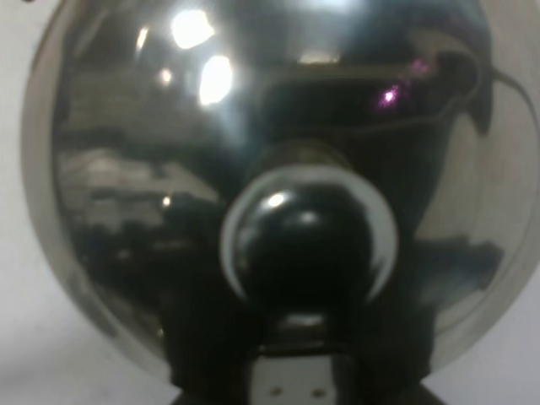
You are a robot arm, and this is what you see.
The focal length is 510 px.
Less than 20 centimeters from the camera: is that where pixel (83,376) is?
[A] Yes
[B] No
[A]

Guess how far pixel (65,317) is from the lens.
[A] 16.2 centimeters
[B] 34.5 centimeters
[A]

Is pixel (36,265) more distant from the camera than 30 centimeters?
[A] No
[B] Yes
[A]

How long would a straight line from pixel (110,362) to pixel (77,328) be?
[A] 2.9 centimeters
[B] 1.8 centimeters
[B]

